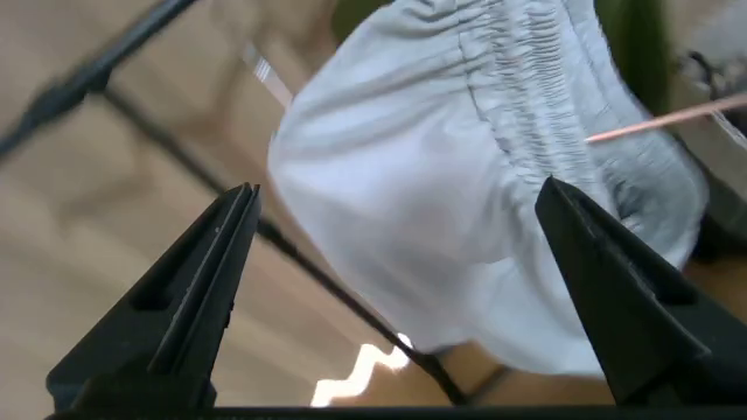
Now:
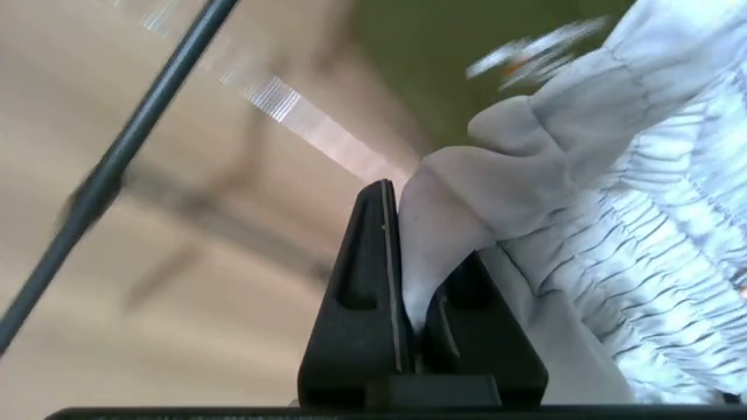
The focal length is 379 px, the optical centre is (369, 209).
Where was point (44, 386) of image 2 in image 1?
out of view
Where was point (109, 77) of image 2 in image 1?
out of view
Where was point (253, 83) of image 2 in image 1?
[231, 40]
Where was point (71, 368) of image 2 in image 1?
out of view
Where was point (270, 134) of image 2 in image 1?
[235, 92]
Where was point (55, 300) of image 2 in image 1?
out of view
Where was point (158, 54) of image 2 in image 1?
out of view
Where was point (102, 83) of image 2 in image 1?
out of view
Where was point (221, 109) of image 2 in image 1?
[194, 55]
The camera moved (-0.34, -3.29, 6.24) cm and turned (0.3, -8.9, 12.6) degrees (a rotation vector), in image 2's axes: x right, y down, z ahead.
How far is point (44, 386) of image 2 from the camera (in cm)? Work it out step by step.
In image 1: out of view, so can't triangulate
Depth ~ 65.7 cm
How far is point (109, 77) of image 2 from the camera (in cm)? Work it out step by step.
In image 1: out of view, so can't triangulate
Depth ~ 52.1 cm
